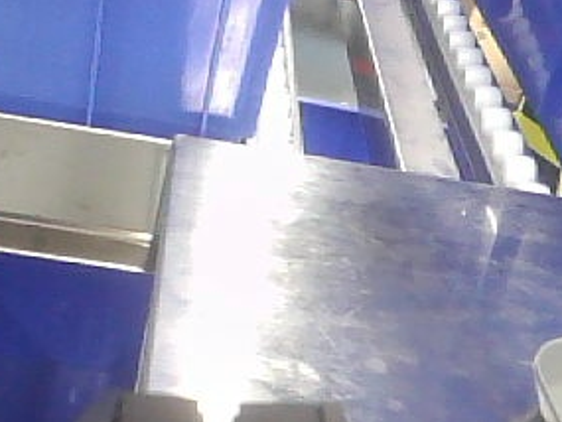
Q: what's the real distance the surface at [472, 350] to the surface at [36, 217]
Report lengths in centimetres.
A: 28.3
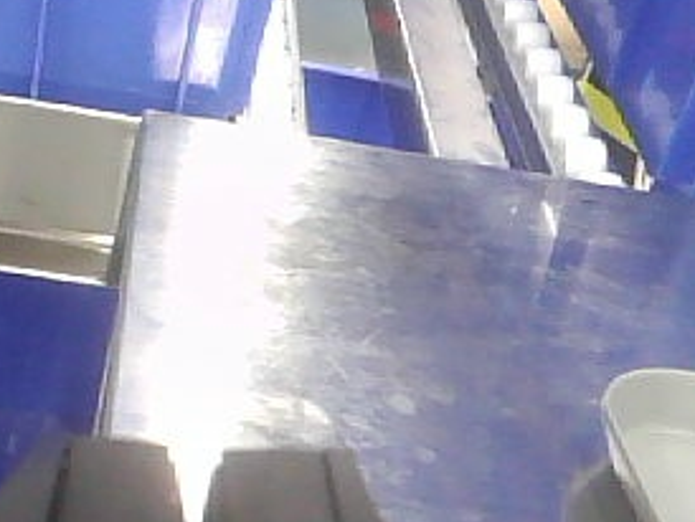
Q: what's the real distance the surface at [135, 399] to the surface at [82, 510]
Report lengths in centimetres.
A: 27.0
